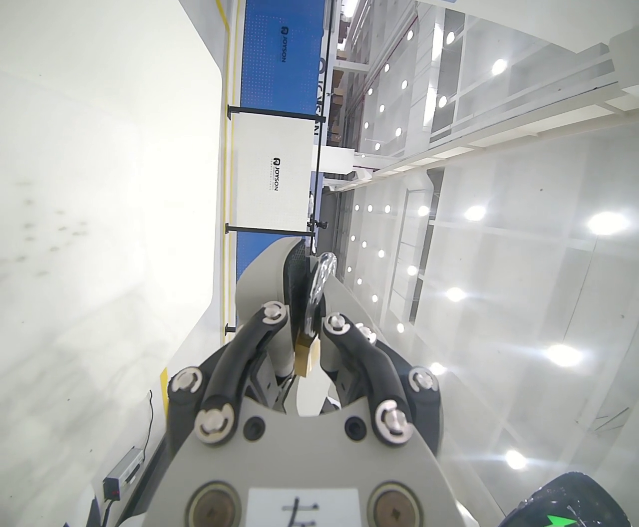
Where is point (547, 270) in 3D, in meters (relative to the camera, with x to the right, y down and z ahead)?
(5.020, 0.156, 4.741)

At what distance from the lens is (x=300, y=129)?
115.21 inches

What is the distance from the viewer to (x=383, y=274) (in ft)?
33.673

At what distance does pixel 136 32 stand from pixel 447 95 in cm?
912.8

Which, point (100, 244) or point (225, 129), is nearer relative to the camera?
point (100, 244)

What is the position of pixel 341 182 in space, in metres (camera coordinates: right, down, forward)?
(1.466, -3.833, 11.241)

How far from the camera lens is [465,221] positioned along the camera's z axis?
22.242ft

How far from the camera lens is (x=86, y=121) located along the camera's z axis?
19.5 centimetres

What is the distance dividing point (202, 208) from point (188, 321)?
10.08 inches

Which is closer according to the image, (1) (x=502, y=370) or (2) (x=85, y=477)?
(2) (x=85, y=477)

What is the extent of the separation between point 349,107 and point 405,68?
3.772 meters

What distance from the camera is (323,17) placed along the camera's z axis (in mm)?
2574

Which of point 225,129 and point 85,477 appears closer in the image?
point 85,477

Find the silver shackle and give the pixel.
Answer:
[320, 283]

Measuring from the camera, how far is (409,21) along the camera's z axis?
7.269 meters

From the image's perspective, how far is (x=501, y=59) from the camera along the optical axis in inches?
195.96

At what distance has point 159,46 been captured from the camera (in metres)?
0.280

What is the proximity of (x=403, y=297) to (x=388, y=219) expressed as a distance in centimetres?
329.5
